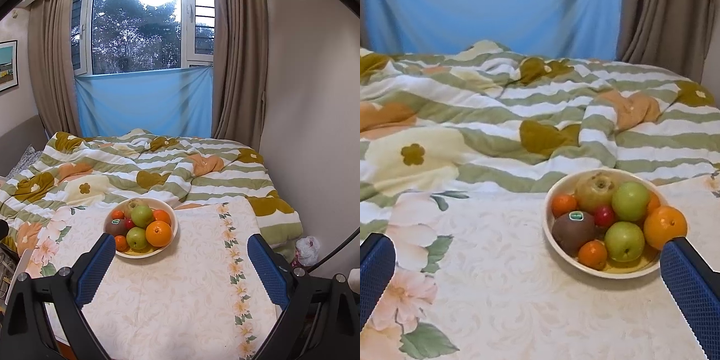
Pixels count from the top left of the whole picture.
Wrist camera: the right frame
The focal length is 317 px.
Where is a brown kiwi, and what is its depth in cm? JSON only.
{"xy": [573, 231], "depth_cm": 39.5}
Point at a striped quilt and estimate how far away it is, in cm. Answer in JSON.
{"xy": [428, 141], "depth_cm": 83.8}
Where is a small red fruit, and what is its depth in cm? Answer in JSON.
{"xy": [603, 216], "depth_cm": 40.4}
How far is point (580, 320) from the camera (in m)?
0.336
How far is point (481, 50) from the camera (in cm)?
134.9
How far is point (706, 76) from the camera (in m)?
1.373
